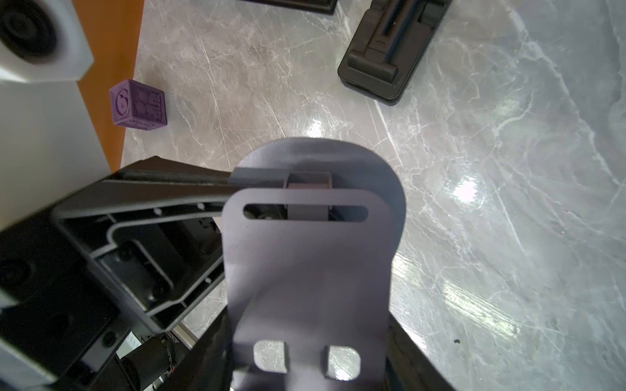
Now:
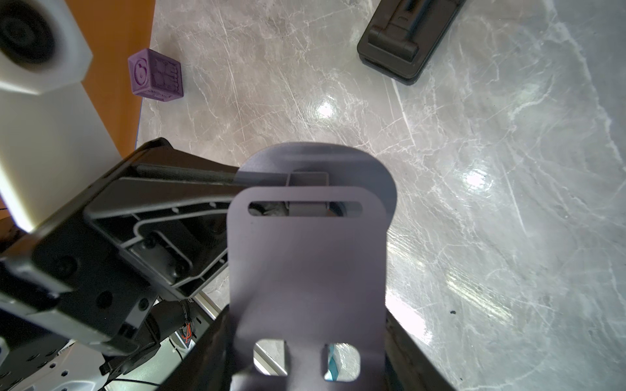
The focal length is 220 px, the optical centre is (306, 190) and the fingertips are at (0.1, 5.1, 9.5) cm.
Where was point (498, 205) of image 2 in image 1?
[492, 223]
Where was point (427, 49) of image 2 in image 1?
[407, 70]
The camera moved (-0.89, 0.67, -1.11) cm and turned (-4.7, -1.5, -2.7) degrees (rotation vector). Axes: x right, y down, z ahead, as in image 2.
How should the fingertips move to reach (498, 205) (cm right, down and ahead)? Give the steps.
Same point in image 1: (492, 223)
Lens distortion: small
With the camera's turn undone = (492, 223) rotated by (4.7, 1.5, 2.7) degrees = (499, 214)
Disparity in y = 214 − 205 = 9 px, too small to triangulate
Estimated depth ≈ 21.6 cm
Right of the camera ≈ 19.0 cm
Down from the camera ≈ 1.4 cm
Offset = (right, down, depth) − fingertips = (19.0, 1.4, 21.6) − (0.1, 5.1, 9.5) = (18.9, -3.7, 12.1) cm
Between the fingers? no
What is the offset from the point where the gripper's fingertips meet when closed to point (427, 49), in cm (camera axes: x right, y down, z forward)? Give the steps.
Same point in image 1: (407, 70)
Lens distortion: small
With the camera's turn undone = (407, 70) rotated by (4.7, 1.5, 2.7) degrees = (426, 49)
Disparity in x = 426 − 427 = -1 px, too small to triangulate
Estimated depth ≈ 20.7 cm
Right of the camera ≈ 11.5 cm
Down from the camera ≈ -12.4 cm
Offset = (right, down, depth) − fingertips = (11.5, -12.4, 20.7) − (0.1, 5.1, 9.5) = (11.4, -17.5, 11.2) cm
Between the fingers? no
